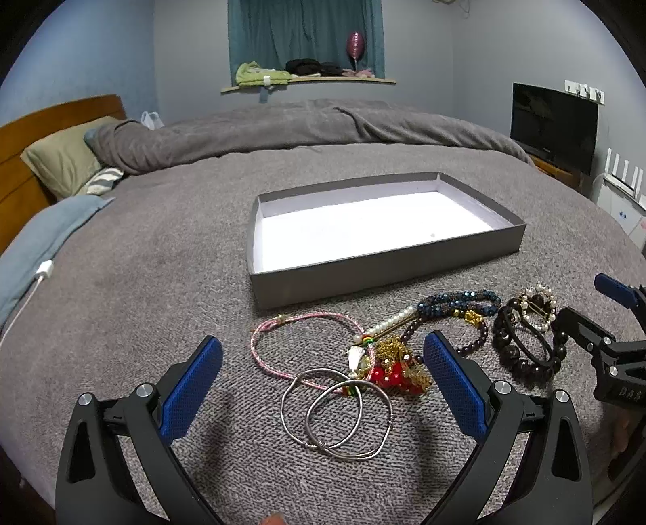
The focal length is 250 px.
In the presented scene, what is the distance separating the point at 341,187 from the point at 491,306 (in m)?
0.25

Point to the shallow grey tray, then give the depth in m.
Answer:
(380, 274), 0.193 m

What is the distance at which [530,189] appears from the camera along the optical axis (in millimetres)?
408

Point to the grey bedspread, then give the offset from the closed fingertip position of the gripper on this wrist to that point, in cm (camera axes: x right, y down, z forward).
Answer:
[120,250], offset (-32.8, -6.1, 17.6)

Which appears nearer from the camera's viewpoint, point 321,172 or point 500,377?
point 500,377

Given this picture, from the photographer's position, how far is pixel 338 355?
15.4cm

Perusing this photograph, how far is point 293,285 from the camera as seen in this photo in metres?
0.18

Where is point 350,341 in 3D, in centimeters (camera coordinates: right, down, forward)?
(1.9, 5.1, 16.4)

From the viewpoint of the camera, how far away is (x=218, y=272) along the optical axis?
0.24 metres

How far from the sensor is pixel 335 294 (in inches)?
7.74

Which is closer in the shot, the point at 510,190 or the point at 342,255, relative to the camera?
the point at 342,255

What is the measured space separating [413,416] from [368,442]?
0.096 feet

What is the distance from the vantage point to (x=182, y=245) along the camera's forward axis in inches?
11.70

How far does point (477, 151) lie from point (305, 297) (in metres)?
0.85

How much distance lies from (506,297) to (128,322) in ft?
1.16

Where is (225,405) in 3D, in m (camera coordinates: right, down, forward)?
(-0.058, 0.083, 0.124)

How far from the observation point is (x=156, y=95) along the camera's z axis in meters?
1.50

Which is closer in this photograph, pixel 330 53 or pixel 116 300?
pixel 116 300

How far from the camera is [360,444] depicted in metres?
0.11
